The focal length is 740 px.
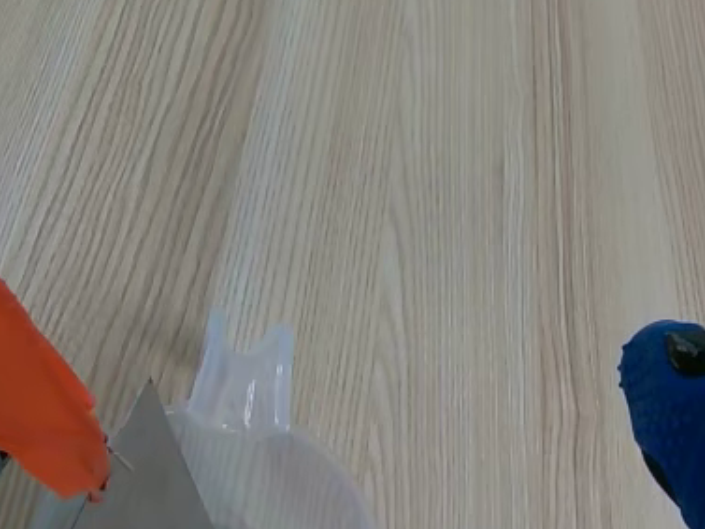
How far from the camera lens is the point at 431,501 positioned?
1.004ft

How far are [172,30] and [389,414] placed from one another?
22.6 cm

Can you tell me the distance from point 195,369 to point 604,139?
0.289m

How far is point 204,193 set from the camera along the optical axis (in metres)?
0.350

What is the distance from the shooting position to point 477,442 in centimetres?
32.6

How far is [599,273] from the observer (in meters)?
0.396

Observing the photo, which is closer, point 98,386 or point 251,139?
point 98,386

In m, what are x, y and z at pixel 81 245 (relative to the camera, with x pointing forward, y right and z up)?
(0.319, -0.115, 0.007)

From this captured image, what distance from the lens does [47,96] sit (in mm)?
351

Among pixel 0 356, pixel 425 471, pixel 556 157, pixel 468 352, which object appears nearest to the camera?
pixel 0 356

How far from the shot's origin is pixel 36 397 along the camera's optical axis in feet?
0.304

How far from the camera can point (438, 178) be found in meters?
0.395

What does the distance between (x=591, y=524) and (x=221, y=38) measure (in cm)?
30.6

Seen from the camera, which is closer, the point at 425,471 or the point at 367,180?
the point at 425,471

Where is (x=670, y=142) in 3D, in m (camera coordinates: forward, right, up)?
(0.467, 0.205, 0.078)

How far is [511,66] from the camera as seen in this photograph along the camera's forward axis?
1.494 feet

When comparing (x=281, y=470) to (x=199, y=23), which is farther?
(x=199, y=23)

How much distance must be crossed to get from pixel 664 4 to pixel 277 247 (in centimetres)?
37.5

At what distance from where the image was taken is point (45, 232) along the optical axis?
317mm

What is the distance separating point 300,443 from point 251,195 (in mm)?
123

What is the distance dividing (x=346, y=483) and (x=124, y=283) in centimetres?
12.6

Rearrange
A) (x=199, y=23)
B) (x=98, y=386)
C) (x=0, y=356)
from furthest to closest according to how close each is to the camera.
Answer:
(x=199, y=23)
(x=98, y=386)
(x=0, y=356)

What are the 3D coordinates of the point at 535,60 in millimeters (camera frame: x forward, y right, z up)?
(466, 115, 127)
